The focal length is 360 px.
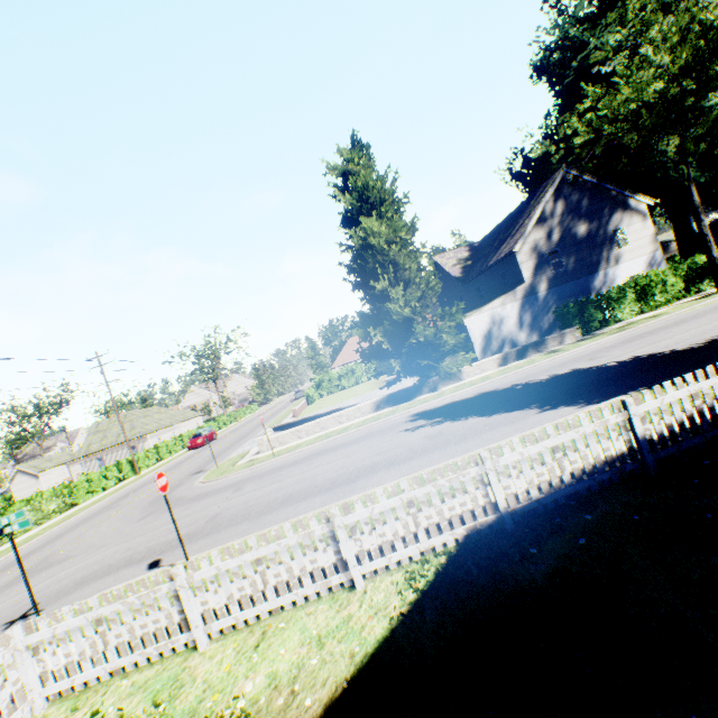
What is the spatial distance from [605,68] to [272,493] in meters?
33.3

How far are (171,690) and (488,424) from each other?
9.67 m

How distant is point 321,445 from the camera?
1741cm

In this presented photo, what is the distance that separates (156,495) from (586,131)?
3554cm

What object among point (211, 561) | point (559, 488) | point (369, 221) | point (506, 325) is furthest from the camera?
point (506, 325)

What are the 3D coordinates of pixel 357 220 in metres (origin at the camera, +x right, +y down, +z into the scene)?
(-0.10, -8.37, 21.69)

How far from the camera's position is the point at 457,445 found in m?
10.5

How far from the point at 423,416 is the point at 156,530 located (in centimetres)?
1107

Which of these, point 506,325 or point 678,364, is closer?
point 678,364

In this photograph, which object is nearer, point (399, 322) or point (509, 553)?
point (509, 553)

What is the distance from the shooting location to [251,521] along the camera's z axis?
10281mm

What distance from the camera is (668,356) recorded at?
12.0 metres

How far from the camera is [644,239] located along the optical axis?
25.7 m

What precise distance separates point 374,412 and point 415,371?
3.54 meters

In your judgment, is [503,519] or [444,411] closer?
[503,519]

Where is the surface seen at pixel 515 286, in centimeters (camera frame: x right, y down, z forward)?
(1160, -536, 2661)

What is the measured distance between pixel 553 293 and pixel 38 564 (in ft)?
102

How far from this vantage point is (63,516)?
77.0 feet

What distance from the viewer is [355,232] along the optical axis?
22734mm

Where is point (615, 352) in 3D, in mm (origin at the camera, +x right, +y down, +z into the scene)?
(10756, -259, 15062)

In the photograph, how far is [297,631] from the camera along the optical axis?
5.08 meters

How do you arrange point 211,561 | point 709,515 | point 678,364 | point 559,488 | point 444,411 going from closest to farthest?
point 709,515 → point 559,488 → point 211,561 → point 678,364 → point 444,411

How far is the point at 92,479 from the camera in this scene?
2825cm
